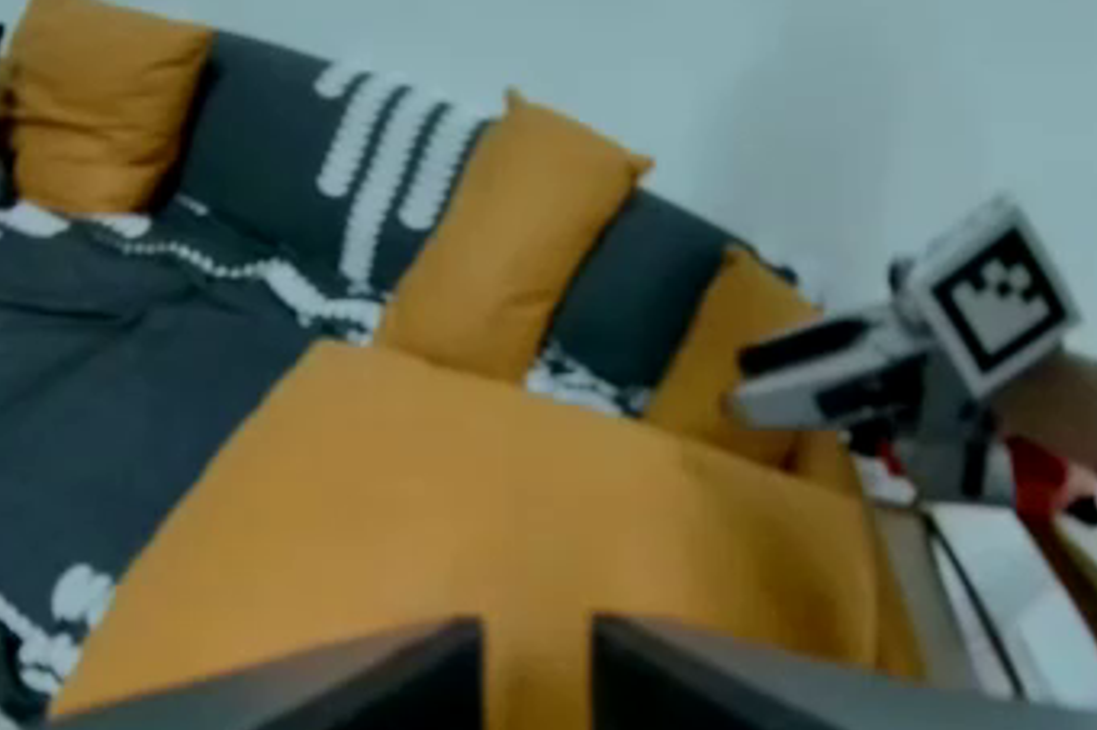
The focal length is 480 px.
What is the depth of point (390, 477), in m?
0.313
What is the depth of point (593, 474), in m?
0.346
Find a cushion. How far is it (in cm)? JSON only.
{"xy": [545, 181], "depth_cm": 49.3}
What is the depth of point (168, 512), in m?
0.332
